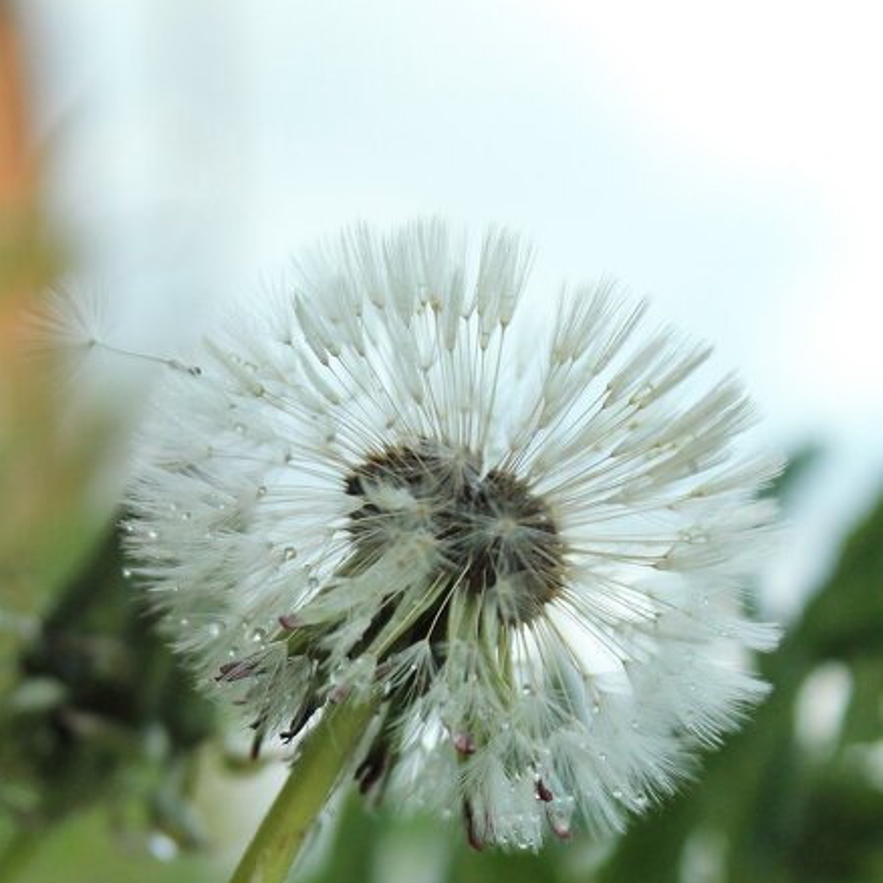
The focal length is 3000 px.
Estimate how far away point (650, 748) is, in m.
0.20
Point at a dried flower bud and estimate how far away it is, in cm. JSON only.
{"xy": [81, 714], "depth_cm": 25.4}
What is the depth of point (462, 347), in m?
0.20
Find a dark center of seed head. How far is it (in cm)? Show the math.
Position in the image: (464, 523)
Opposite edges: (357, 466), (563, 577)
Size in the image = sqrt((563 - 357)^2 + (577 - 466)^2) = 234 px
Actual size ≈ 1.6 cm
Distance from the camera = focal length * actual size / size in the image = 3000 * 1.6 / 234 = 20.5 cm
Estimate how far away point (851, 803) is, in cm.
33.4
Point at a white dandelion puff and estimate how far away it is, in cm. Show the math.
Position in the image: (462, 531)
Opposite edges: (172, 380), (752, 700)
Size in the image = sqrt((752 - 172)^2 + (700 - 380)^2) = 662 px
Actual size ≈ 4.4 cm
Distance from the camera = focal length * actual size / size in the image = 3000 * 4.4 / 662 = 19.9 cm
